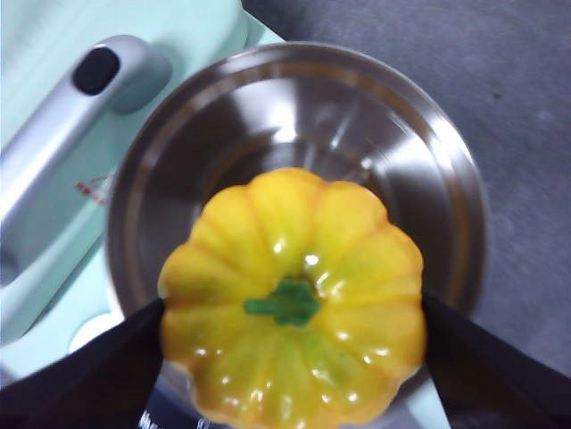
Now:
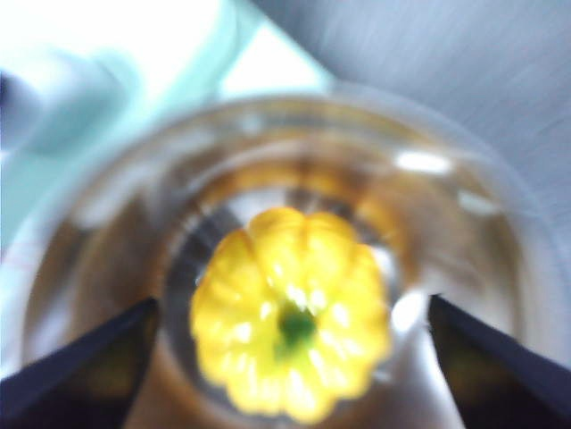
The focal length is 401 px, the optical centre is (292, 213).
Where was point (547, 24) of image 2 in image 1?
[490, 20]
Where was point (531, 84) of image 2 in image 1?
[480, 67]
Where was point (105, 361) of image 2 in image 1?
on the gripper
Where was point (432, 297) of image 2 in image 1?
on the gripper
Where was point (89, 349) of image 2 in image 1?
on the gripper
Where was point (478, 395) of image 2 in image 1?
on the gripper
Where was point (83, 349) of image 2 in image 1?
on the gripper
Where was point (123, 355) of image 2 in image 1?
on the gripper
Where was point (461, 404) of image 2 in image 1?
on the gripper
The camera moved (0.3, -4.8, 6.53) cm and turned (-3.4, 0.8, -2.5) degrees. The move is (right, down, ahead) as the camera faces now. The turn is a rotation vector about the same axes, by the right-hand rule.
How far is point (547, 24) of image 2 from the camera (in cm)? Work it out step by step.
Match in image 1: (490, 20)
Lens distortion: small
Without the rotation = (490, 20) rotated by (3.4, -0.8, 2.5) degrees = (498, 0)
Parallax in x = 498 - 547 = -49 px
Pixels from centre = 498 - 292 = 206 px
Depth = (focal length * move right - pixels from centre * move ahead) / parallax = (401 * 0.3 - 206 * 6.53) / (-49) = (120.3 - 1345.18) / (-49) = -1224.88 / (-49) = 25.0 cm
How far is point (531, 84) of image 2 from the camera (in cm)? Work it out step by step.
Match in image 1: (480, 67)
Lens distortion: small
Without the rotation = (480, 67) rotated by (3.4, -0.8, 2.5) degrees = (484, 49)
Parallax in x = 484 - 531 = -47 px
Pixels from centre = 484 - 292 = 192 px
Depth = (focal length * move right - pixels from centre * move ahead) / parallax = (401 * 0.3 - 192 * 6.53) / (-47) = (120.3 - 1253.76) / (-47) = -1133.46 / (-47) = 24.1 cm
